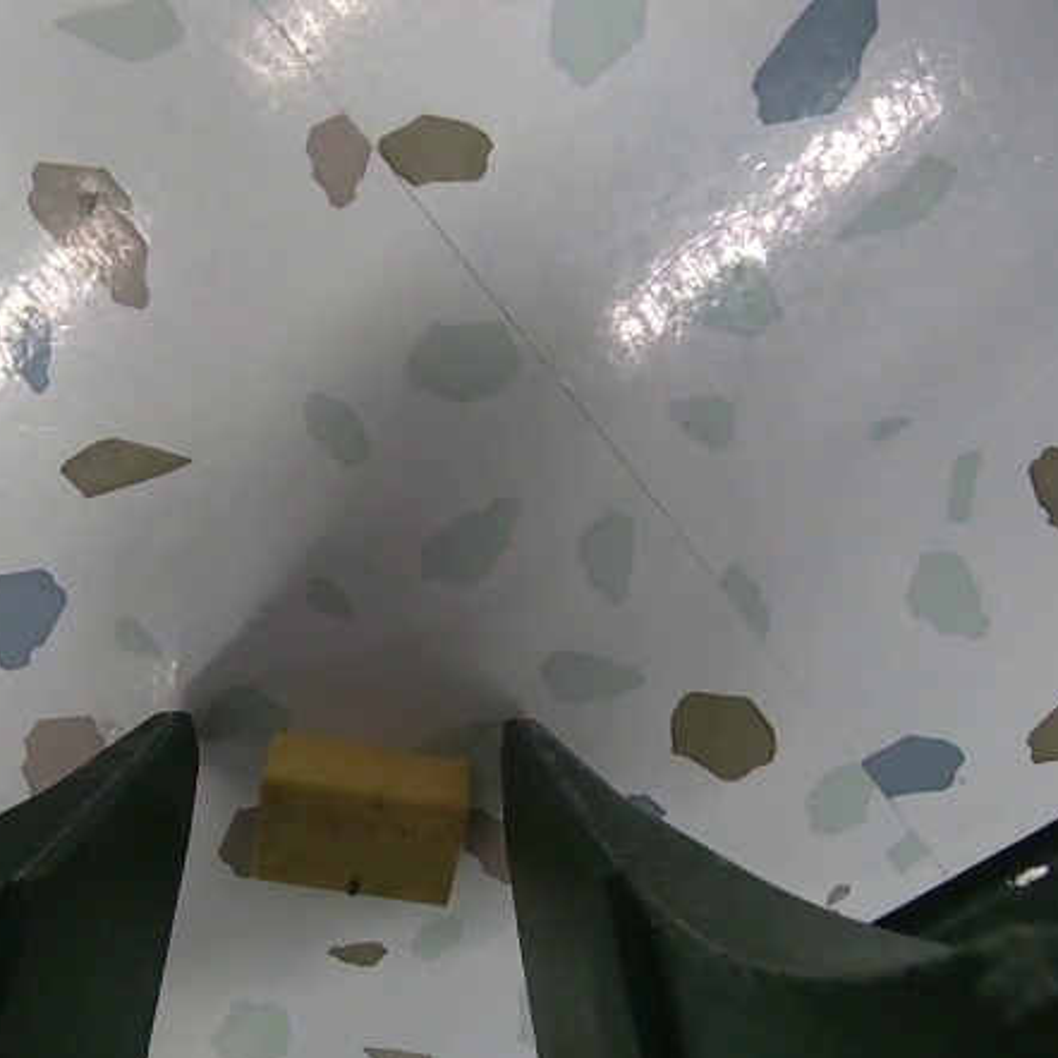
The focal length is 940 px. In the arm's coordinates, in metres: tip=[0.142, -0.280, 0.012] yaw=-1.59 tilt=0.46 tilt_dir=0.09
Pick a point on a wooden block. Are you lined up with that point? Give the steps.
Wooden block: pixel (360, 819)
Where the gripper would land: (346, 736)
Error right in the picture ≈ 0.003 m
Error up in the picture ≈ -0.009 m
Picture right, in the arm's axes = (cos(yaw), sin(yaw)) = (cos(-1.59), sin(-1.59)) = (-0.019, -1.000)
Picture up, in the arm's axes = (-sin(yaw), cos(yaw)) = (1.000, -0.019)
Move = error right * picture right + error up * picture up = 0.003 * (-0.019, -1.000) + (-0.009) * (1.000, -0.019) = (-0.009, -0.003) m
Target = tip + move = (0.142, -0.280) + (-0.009, -0.003) = (0.133, -0.283) m
Length of the move = sqrt((-0.009)^2 + (-0.003)^2) = 0.009 m
Lined up (within 0.02 m)? 0.009 < 0.02, so yes
